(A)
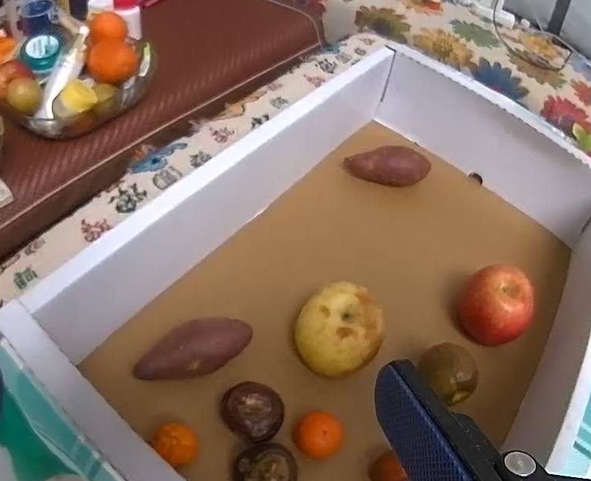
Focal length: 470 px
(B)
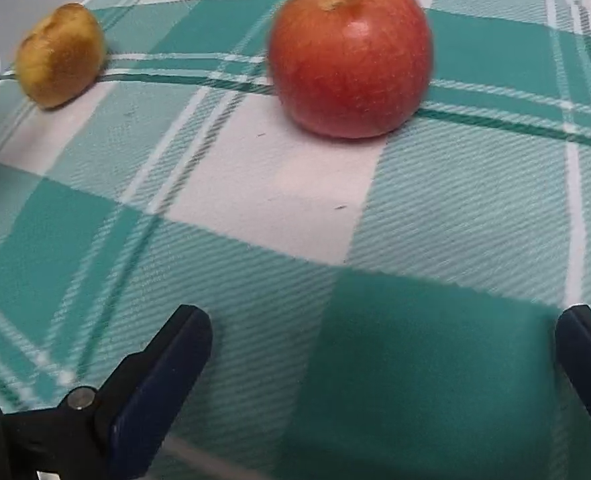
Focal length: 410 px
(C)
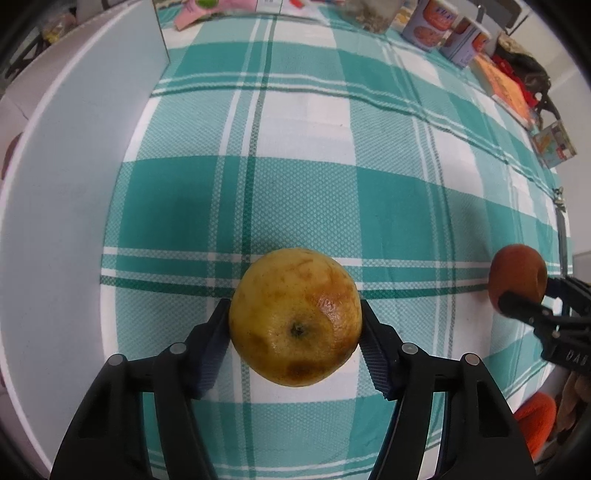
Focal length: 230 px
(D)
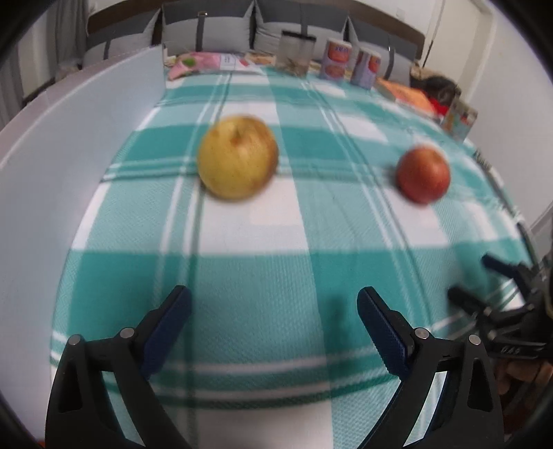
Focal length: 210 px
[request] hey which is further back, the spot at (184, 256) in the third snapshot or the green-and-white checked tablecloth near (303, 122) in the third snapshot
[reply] The green-and-white checked tablecloth near (303, 122) in the third snapshot sits farther back.
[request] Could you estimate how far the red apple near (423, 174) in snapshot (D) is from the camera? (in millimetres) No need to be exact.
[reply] Its depth is about 174 mm.
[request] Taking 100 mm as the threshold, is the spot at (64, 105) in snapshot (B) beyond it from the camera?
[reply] Yes
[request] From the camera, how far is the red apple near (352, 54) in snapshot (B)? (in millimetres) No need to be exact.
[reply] Roughly 125 mm.
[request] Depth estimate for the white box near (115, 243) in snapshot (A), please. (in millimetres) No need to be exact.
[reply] 276 mm, roughly.
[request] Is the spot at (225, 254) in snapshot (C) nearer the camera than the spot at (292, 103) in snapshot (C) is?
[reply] Yes
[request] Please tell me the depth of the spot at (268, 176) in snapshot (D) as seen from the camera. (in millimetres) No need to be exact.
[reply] Somewhere near 156 mm.
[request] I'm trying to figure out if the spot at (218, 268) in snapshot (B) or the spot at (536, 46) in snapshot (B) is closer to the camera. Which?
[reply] It looks like the spot at (218, 268) in snapshot (B) is nearer.
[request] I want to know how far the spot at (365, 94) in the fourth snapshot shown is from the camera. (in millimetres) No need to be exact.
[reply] About 422 mm.
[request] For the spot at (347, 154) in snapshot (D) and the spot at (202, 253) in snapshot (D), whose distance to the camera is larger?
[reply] The spot at (347, 154) in snapshot (D) is further.
